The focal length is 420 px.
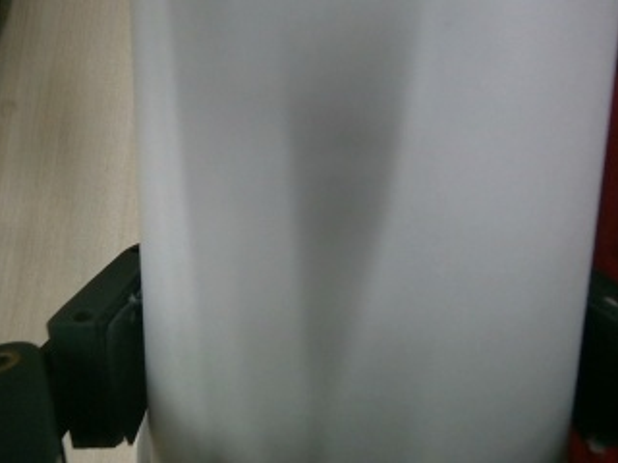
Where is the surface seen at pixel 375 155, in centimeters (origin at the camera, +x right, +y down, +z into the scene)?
(0.7, -0.9, 4.7)

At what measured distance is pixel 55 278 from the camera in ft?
0.447

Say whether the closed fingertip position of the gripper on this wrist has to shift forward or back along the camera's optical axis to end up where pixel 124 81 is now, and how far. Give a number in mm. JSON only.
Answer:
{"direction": "forward", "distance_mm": 28}

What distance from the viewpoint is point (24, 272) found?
0.445 feet

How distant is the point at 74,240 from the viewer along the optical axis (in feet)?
0.450

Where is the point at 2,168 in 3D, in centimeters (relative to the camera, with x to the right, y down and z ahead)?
(-10.3, -2.1, 13.7)

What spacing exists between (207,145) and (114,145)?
0.106m

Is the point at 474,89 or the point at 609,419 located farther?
the point at 609,419

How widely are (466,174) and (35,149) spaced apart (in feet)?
0.473

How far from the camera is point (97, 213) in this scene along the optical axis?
138 millimetres

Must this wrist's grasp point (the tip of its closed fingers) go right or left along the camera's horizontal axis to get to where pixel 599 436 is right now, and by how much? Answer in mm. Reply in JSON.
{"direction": "right", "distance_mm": 41}

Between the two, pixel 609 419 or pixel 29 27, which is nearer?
pixel 609 419

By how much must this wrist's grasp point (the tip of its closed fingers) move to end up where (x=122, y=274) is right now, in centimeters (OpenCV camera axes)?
(-4.1, 0.1, -3.7)

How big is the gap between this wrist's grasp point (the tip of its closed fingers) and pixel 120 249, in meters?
0.074

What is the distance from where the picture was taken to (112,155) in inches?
5.49

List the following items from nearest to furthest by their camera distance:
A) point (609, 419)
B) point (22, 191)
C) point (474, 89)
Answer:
1. point (474, 89)
2. point (609, 419)
3. point (22, 191)

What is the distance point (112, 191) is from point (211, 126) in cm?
10.5

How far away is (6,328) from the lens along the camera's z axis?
5.29 inches

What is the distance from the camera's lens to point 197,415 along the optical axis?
0.194 ft

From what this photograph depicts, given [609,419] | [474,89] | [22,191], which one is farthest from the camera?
[22,191]

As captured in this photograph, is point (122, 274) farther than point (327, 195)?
Yes

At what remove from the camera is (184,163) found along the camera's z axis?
52 mm

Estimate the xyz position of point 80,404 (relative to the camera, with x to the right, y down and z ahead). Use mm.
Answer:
(-36, 27, 64)

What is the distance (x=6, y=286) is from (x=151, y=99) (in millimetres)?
119

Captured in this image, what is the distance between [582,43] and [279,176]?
3.9 centimetres

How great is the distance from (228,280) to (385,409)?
0.026 meters

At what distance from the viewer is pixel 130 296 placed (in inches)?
2.79
